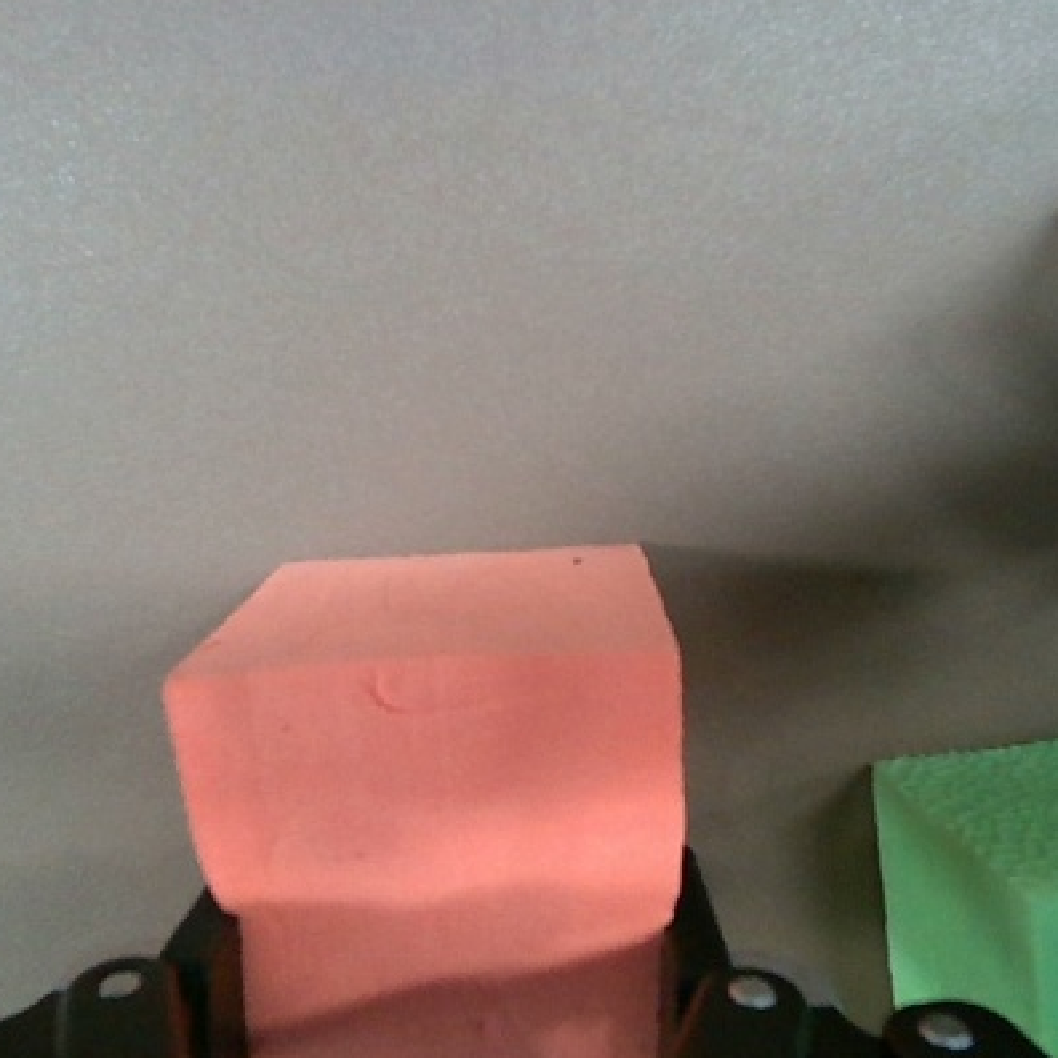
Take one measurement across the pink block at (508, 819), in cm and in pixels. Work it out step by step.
Real size ≈ 5.9 cm
Edge pixels: (196, 841), (683, 808)
Apparent size = √((683 − 196)² + (841 − 808)²) = 488 px
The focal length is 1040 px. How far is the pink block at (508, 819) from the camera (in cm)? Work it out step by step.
Depth = focal length × real size ÷ apparent size = 1040 × 5.9 ÷ 488 = 12.6 cm
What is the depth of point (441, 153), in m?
0.17
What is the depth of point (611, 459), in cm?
17.5
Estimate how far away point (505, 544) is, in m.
0.18
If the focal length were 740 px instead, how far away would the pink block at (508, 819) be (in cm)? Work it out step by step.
Depth = focal length × real size ÷ apparent size = 740 × 5.9 ÷ 488 = 8.9 cm
